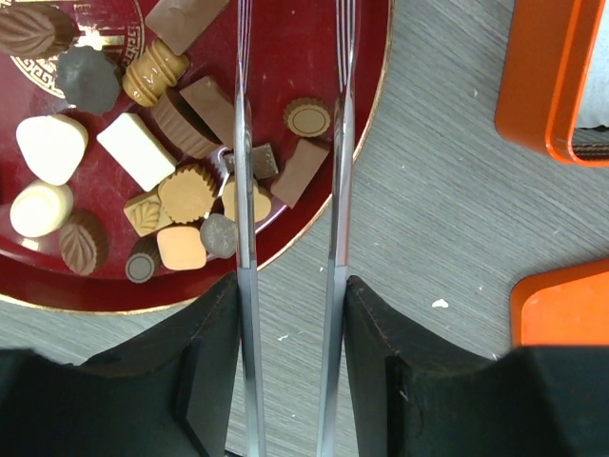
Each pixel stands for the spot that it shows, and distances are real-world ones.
Measured point to point, the spot at (424,298) and the spot at (202,69) are 0.191 m apart.
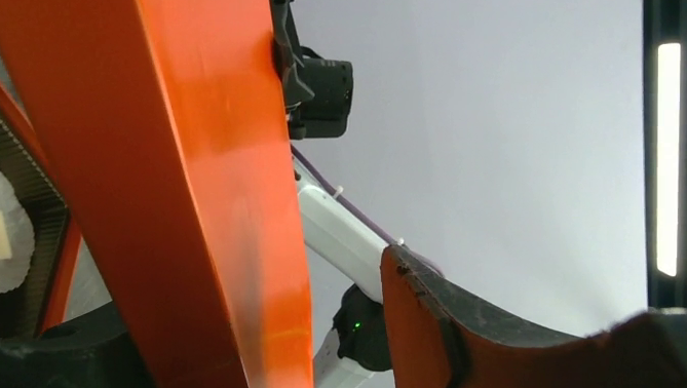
Measured point to point, the spot at (578,120) and the spot at (673,139) are 1.900 m apart.
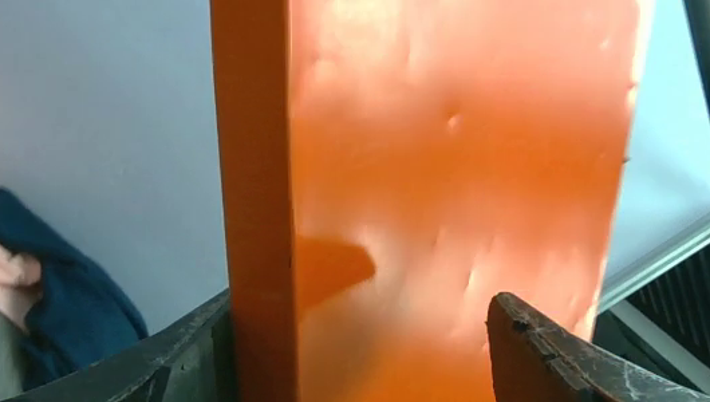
Measured point to point, the spot at (645,304) and the spot at (572,122) are 4.530 m apart.
